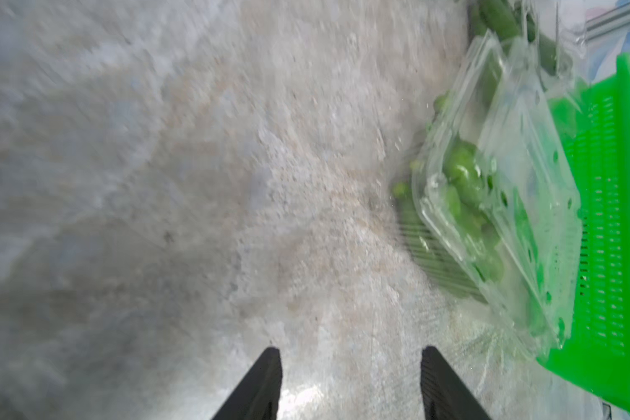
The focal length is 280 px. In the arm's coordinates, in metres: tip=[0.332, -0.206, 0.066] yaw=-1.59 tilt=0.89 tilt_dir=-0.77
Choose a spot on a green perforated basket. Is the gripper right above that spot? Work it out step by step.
Green perforated basket: pixel (614, 359)
Going straight down, the gripper lands at: (283, 322)
Error right in the image ≈ 0.289 m
Error up in the image ≈ -0.064 m
Image right, in the arm's axes = (cos(yaw), sin(yaw)) = (cos(-1.59), sin(-1.59)) = (-0.019, -1.000)
Image up, in the arm's axes = (-sin(yaw), cos(yaw)) = (1.000, -0.019)
Move = error right · image right + error up · image up = 0.289 · (-0.019, -1.000) + (-0.064) · (1.000, -0.019) = (-0.069, -0.288) m
Target = tip + move = (0.332, -0.206) + (-0.069, -0.288) = (0.263, -0.494) m
Length of the move = √((-0.069)² + (-0.288)²) = 0.296 m
Lined up (within 0.02 m)? 0.296 ≥ 0.02, so no
